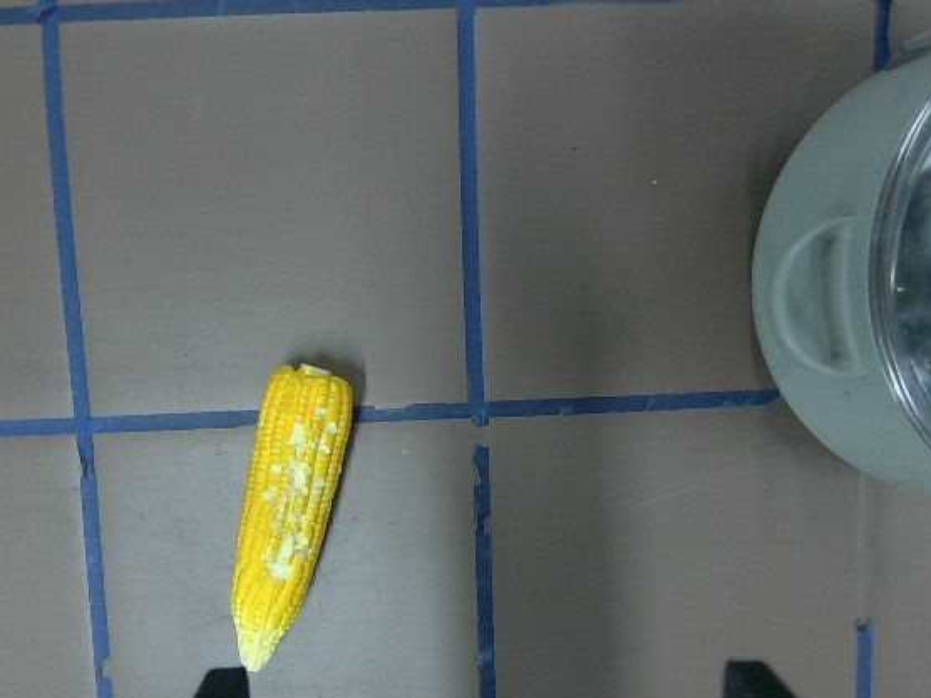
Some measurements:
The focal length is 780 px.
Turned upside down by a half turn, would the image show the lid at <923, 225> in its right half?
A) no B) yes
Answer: A) no
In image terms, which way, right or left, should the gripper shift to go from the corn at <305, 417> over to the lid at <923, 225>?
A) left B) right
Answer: B) right
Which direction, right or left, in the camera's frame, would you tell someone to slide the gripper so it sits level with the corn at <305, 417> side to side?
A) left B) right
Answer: A) left
